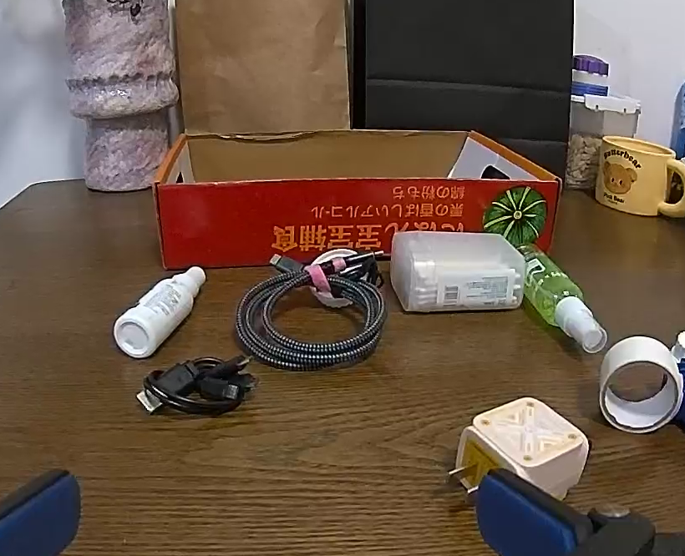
<question>Find the depth of the surface at (222,118). Tell me briefly.</question>
<answer>About 29.1 inches.</answer>
<question>Any idea how far the surface at (196,297) is from the surface at (222,118)? Tell me briefly.</question>
<answer>Around 14.4 inches.</answer>
<question>What's the depth of the surface at (83,109) in this frame? Tell me briefly.</question>
<answer>The surface at (83,109) sits about 25.8 inches away.</answer>
